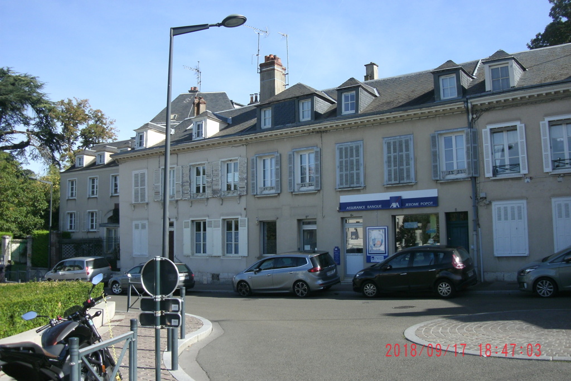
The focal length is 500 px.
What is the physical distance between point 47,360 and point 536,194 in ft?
52.2

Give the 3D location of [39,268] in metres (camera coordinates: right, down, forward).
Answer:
(-14.15, 4.49, 28.50)

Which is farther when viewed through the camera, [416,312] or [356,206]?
[356,206]

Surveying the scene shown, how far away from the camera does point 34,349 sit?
495 centimetres

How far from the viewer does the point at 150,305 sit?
6.21 meters

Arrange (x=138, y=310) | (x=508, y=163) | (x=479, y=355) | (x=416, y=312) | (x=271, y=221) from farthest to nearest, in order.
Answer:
(x=271, y=221)
(x=508, y=163)
(x=138, y=310)
(x=416, y=312)
(x=479, y=355)

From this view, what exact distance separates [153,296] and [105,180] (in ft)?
101

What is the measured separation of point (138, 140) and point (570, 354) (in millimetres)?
25027

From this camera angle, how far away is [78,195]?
1437 inches

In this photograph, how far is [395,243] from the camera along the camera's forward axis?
19.2m

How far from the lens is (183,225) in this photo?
83.3 ft

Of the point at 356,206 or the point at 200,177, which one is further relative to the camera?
the point at 200,177

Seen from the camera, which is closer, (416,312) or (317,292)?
(416,312)

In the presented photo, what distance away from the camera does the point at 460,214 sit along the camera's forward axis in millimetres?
18156

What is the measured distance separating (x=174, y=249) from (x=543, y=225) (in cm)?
1717

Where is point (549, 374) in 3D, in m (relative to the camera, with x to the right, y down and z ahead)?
(3.26, 2.27, 6.13)

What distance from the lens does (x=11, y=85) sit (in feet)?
95.7

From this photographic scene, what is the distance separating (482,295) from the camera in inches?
563

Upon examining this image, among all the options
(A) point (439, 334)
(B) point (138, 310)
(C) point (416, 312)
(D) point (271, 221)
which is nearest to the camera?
(A) point (439, 334)

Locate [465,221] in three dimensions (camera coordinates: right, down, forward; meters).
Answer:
(6.54, 1.12, 18.03)

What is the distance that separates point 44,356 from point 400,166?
15.9 metres

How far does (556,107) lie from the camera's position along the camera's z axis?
16.4 m

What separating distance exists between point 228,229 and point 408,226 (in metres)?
9.00
